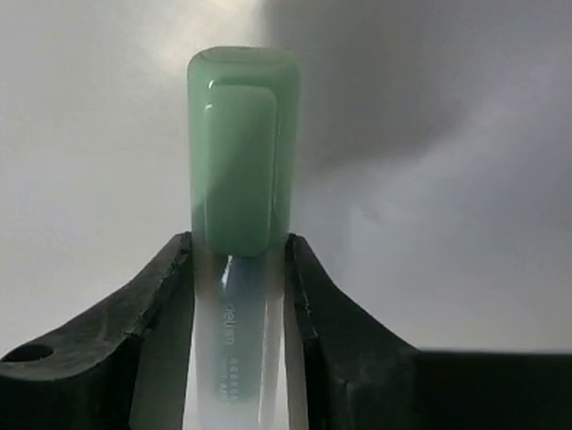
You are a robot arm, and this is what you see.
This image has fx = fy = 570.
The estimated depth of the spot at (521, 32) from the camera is 13 centimetres.
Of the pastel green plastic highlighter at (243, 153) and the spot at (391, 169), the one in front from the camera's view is the pastel green plastic highlighter at (243, 153).
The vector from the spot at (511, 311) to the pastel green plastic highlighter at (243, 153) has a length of 10 centimetres.
